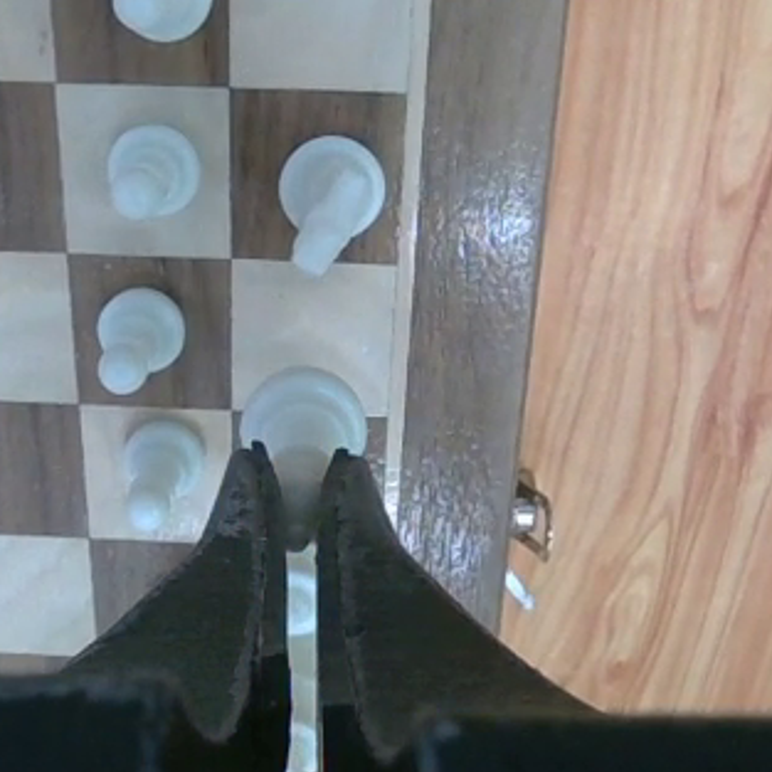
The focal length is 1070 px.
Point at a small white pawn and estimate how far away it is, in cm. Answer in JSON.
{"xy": [141, 319], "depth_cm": 19.4}
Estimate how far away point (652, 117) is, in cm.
20.4
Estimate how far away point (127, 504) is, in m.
0.214
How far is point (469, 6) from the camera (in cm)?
17.4
